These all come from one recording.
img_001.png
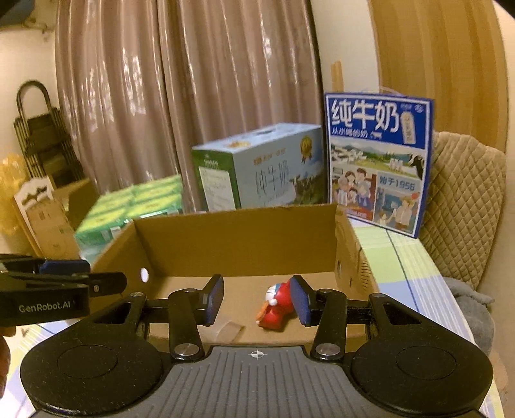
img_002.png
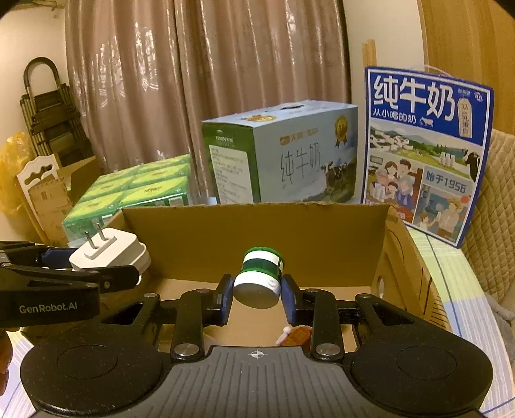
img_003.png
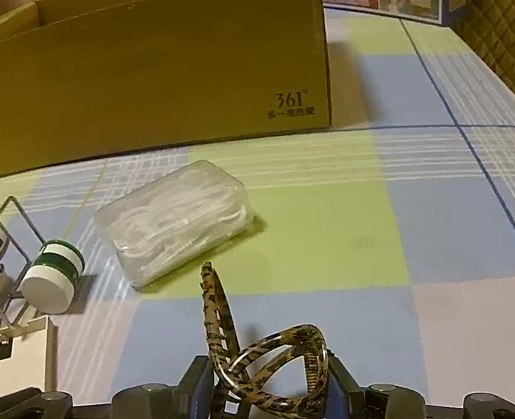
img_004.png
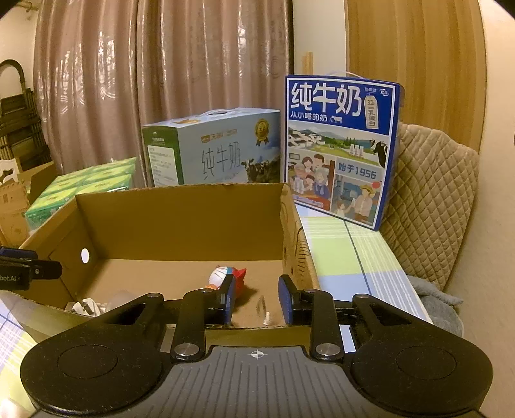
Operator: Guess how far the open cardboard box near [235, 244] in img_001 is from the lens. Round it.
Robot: approximately 37 centimetres
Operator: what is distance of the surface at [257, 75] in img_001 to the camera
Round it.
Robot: approximately 114 centimetres
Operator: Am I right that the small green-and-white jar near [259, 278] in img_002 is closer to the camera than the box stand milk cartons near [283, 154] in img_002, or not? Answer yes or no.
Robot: yes
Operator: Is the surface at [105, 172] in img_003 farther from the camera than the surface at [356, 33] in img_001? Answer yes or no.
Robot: no
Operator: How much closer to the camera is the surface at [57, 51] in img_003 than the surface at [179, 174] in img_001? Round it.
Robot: 112 centimetres
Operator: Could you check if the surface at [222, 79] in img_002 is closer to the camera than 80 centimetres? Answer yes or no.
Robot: no
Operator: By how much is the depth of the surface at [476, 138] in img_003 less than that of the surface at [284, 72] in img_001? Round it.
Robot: 79 centimetres
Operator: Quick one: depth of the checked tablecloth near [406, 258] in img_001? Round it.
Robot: approximately 39 centimetres
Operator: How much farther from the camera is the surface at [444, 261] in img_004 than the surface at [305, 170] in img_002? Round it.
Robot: 22 centimetres
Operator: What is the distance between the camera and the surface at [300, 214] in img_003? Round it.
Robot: approximately 29 centimetres
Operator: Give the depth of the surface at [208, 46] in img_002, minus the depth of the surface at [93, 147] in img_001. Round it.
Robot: -42 centimetres
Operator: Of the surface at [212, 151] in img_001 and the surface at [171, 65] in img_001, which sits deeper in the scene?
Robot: the surface at [171, 65] in img_001
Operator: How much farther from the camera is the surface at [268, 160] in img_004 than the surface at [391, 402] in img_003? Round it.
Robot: 43 centimetres
